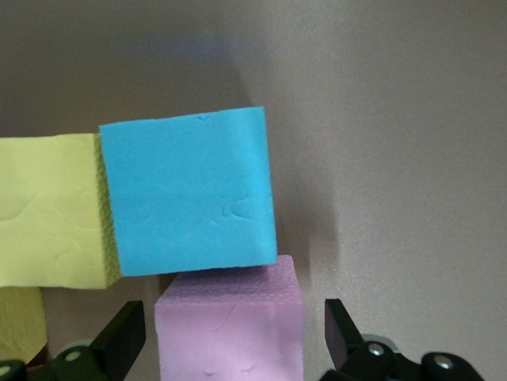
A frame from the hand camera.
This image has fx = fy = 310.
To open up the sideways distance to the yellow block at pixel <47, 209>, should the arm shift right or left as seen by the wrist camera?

right

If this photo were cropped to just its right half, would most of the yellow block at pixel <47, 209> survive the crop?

no

